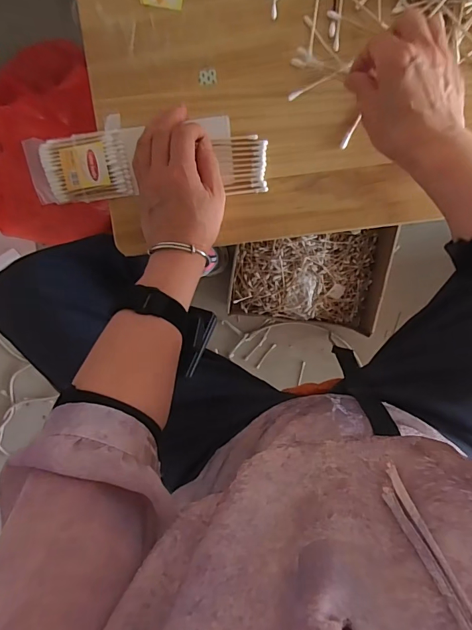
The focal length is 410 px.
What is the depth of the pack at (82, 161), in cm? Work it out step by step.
Edges: (23, 149), (140, 136)
True size: about 11.8 cm
Size in pixels = sqrt((140 - 23)^2 + (149 - 136)^2) = 118 px
Distance from the camera = focal length * true size / size in pixels = 410 * 11.8 / 118 = 41.0 cm
